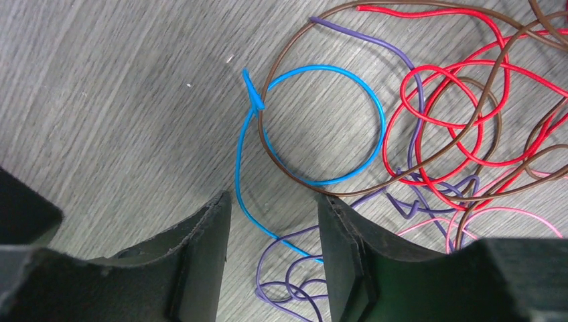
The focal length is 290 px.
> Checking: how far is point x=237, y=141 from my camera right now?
around 13.9cm
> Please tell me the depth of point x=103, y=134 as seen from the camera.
around 13.5cm
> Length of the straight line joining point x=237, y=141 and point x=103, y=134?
around 6.2cm
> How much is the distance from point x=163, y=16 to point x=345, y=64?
around 7.8cm
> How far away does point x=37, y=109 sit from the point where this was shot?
around 12.8cm
